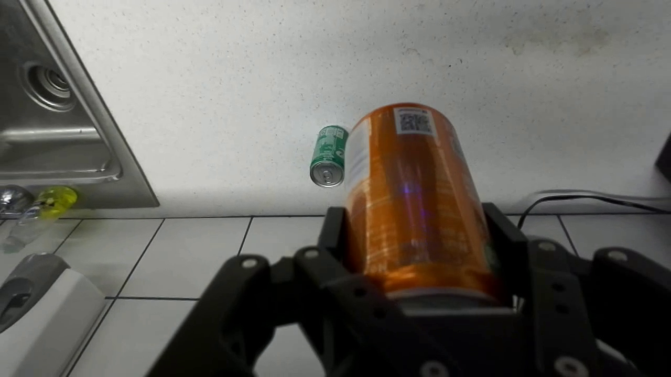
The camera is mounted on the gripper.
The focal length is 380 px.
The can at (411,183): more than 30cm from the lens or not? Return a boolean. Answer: false
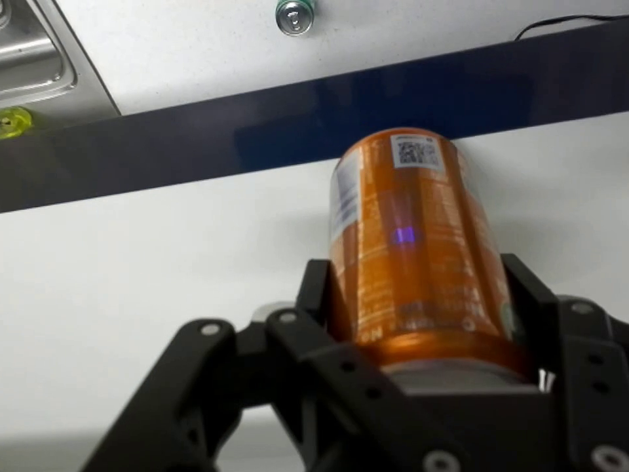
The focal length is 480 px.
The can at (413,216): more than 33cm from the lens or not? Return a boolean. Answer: false
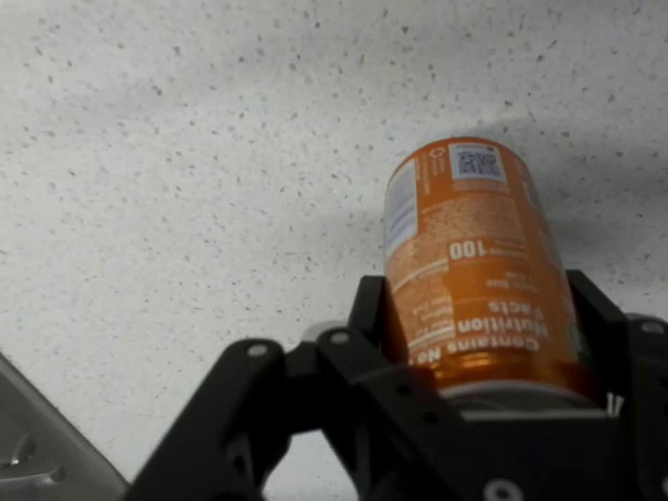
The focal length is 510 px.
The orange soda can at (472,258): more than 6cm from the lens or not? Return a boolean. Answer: true
